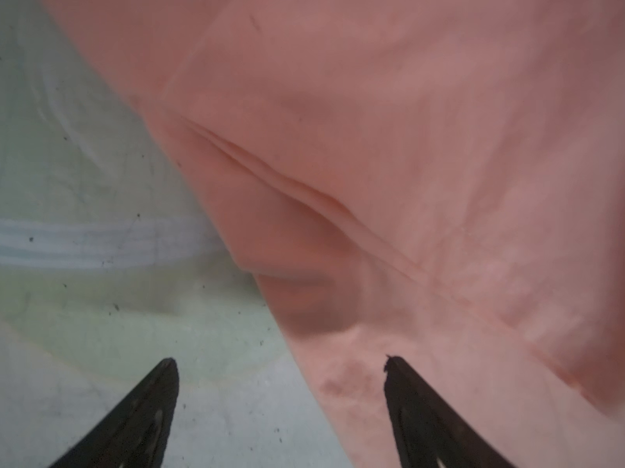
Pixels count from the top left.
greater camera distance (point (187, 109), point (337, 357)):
Point (337, 357).
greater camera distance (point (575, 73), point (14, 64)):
Point (575, 73).
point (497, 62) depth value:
10.9 centimetres.
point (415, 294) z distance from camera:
12.0 centimetres.
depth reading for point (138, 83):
9.6 centimetres.
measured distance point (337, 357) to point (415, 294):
4.4 centimetres.
